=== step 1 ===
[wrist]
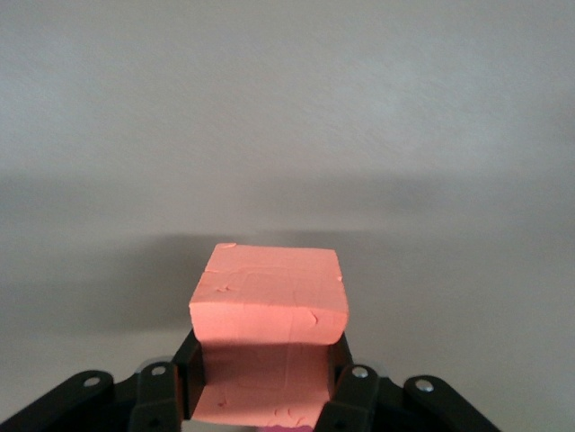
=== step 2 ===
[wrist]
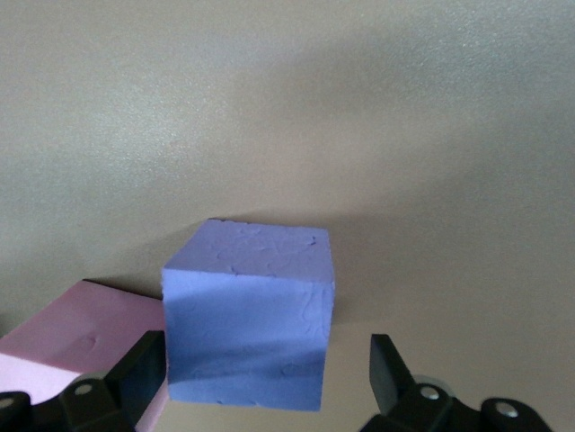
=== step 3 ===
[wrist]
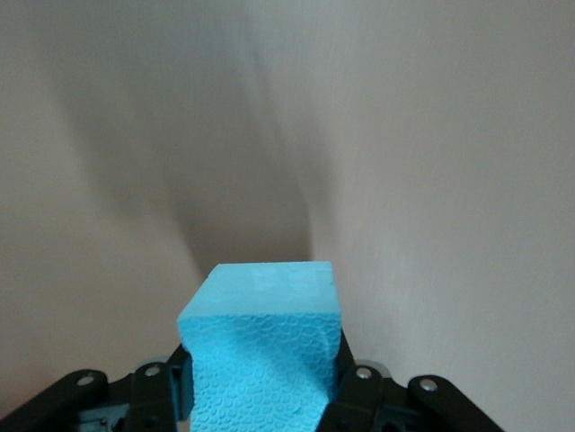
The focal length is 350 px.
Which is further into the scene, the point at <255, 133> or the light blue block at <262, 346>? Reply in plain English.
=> Comparing how far the point at <255, 133> and the light blue block at <262, 346> are from the camera, the farther is the point at <255, 133>.
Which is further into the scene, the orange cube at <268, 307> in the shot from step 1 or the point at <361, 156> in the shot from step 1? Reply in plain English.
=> Of the orange cube at <268, 307> in the shot from step 1 and the point at <361, 156> in the shot from step 1, the more remote from the camera is the point at <361, 156> in the shot from step 1.
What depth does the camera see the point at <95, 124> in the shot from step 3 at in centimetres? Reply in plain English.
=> From where the picture was taken, the point at <95, 124> in the shot from step 3 is about 19.9 cm away.
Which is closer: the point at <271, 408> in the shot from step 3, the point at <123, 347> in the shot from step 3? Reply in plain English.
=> Of the point at <271, 408> in the shot from step 3 and the point at <123, 347> in the shot from step 3, the camera is closer to the point at <271, 408> in the shot from step 3.
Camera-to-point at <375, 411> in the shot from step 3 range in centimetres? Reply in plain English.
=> The point at <375, 411> in the shot from step 3 is at a depth of 9.1 cm.
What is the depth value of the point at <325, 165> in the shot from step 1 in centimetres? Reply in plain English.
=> The point at <325, 165> in the shot from step 1 is at a depth of 26.9 cm.
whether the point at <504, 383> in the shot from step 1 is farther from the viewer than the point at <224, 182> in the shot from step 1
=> yep
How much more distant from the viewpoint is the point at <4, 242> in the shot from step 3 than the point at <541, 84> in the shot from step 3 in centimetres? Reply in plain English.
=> Compared with the point at <541, 84> in the shot from step 3, the point at <4, 242> in the shot from step 3 is farther from the lens by 3.0 cm.
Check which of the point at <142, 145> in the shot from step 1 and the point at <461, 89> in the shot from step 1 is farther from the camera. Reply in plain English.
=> For the point at <142, 145> in the shot from step 1 versus the point at <461, 89> in the shot from step 1, the deeper object is the point at <461, 89> in the shot from step 1.
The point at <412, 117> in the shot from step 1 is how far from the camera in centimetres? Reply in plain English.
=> Seen from the camera, the point at <412, 117> in the shot from step 1 lies at a depth of 27.4 cm.
